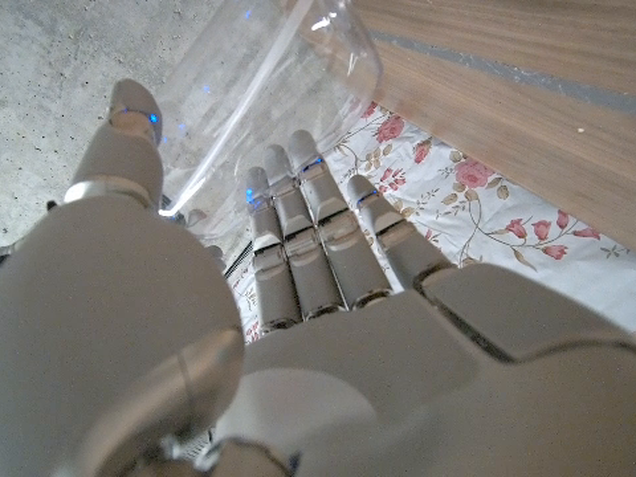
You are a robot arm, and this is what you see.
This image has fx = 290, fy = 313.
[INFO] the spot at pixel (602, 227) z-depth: 0.38 m
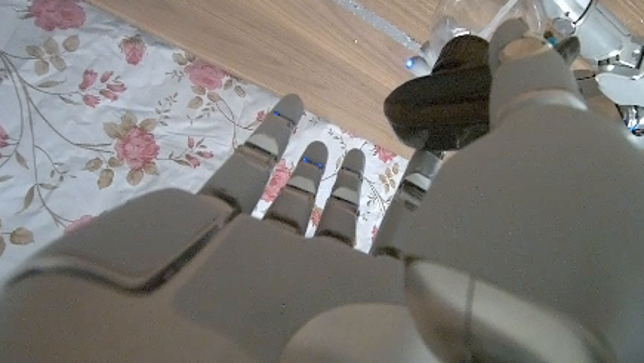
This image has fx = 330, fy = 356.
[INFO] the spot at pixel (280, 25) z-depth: 0.46 m
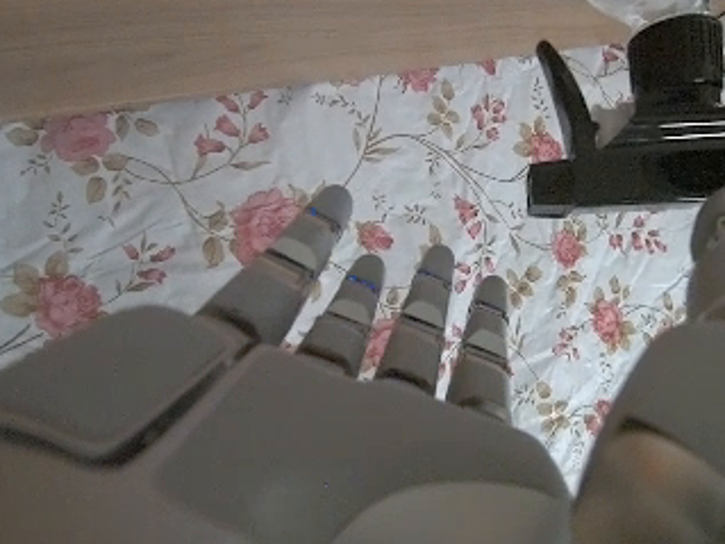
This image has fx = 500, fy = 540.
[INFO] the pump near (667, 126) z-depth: 0.15 m
